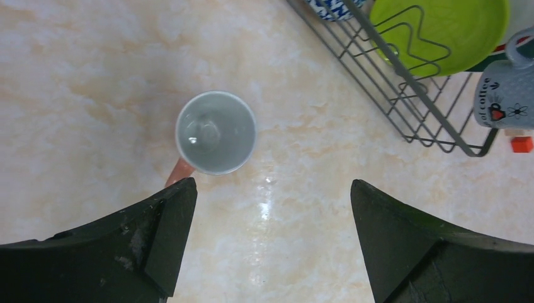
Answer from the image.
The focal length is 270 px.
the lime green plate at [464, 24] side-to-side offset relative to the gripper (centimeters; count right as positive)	22
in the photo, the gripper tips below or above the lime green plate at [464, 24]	below
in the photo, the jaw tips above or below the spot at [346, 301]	above
